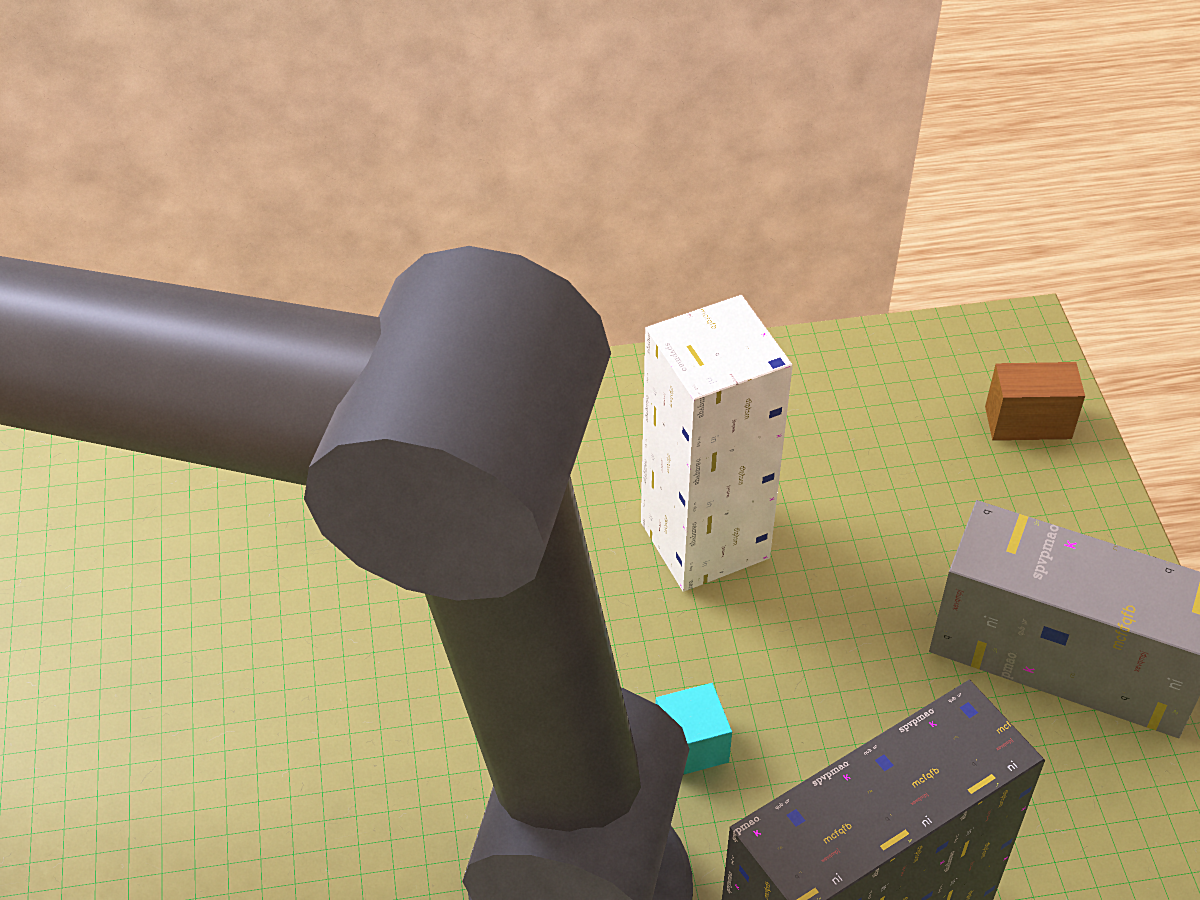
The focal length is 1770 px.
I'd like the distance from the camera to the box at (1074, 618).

about 108.3 cm

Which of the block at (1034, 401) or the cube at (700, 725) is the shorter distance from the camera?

the cube

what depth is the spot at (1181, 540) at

about 218.4 cm

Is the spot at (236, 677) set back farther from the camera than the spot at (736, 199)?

no

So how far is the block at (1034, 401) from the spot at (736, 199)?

about 56.5 cm

